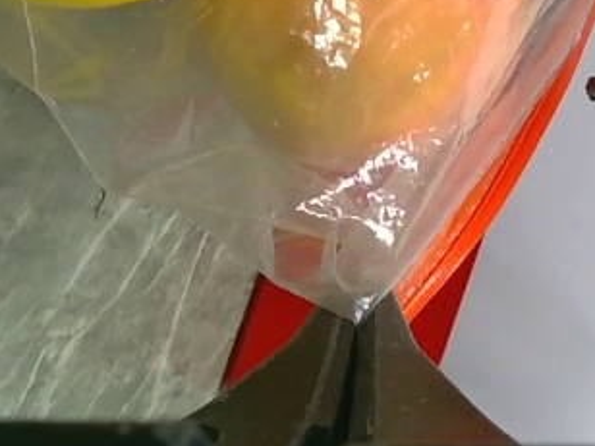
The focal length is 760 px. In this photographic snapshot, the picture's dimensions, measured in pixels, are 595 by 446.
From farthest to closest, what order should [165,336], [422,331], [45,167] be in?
[422,331] > [165,336] > [45,167]

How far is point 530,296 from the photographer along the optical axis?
2.686ft

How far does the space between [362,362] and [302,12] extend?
0.059 m

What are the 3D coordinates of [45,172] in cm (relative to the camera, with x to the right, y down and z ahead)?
(-6.7, -1.4, 21.4)

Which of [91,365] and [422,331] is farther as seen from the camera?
[422,331]

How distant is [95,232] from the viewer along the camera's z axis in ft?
0.802

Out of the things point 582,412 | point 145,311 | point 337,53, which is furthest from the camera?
point 582,412

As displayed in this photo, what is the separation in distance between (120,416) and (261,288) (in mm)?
105

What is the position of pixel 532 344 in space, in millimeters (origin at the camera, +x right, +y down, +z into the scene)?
(259, 135, 812)

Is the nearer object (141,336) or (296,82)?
(296,82)

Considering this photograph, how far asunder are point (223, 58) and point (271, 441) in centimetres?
7.8

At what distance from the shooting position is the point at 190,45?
0.136m

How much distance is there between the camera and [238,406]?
0.086m

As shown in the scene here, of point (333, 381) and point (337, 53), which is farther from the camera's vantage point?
point (337, 53)

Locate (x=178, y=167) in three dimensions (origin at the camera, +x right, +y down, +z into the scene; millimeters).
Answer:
(-21, -10, 143)

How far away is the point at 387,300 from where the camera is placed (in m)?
0.127

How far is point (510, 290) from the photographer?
0.826 metres

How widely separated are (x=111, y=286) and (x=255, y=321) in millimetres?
129

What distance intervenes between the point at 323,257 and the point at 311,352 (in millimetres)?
33

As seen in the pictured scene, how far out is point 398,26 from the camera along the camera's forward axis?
0.132 metres

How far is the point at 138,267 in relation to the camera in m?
0.276

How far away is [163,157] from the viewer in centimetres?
14.4

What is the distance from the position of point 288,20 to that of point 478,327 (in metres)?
0.751
